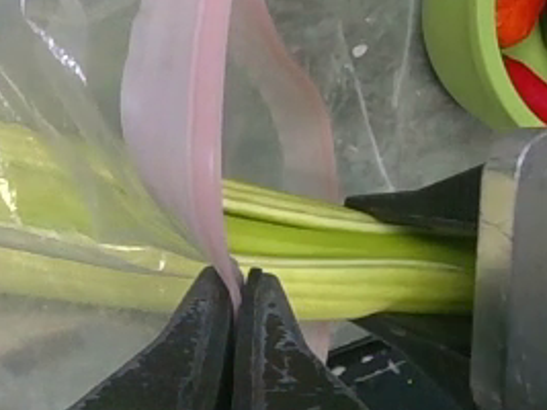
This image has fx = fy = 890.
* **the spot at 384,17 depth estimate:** 16.7 in
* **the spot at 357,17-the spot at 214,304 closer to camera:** the spot at 214,304
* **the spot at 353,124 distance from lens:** 16.4 in
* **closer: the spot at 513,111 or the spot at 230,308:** the spot at 230,308
